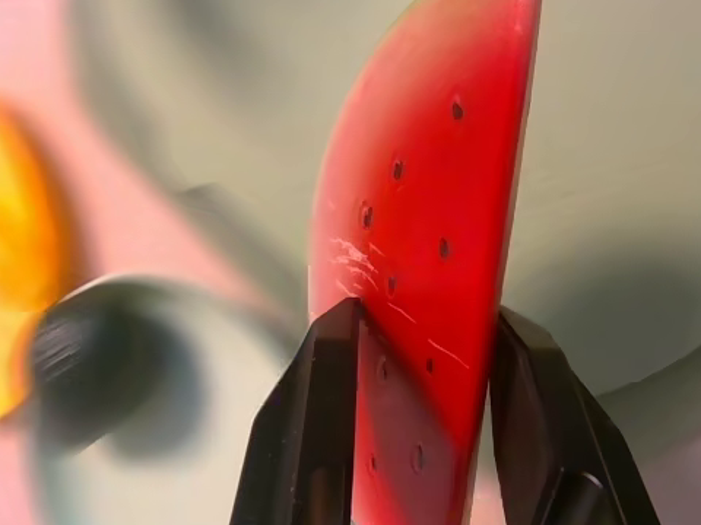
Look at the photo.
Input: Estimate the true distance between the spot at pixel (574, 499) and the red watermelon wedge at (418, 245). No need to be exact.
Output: It comes to 5 cm.
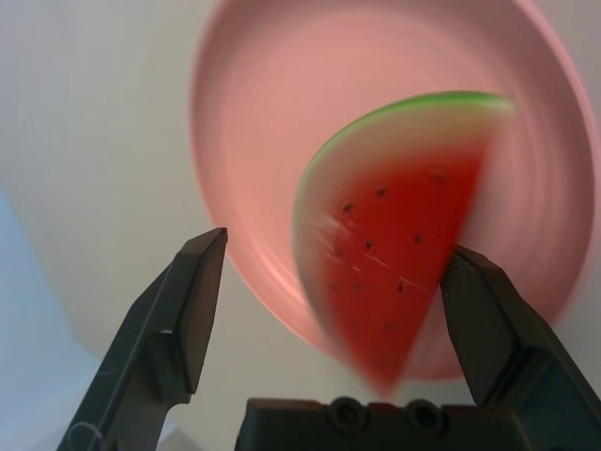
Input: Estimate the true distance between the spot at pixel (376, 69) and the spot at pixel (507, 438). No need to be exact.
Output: It comes to 13 cm.
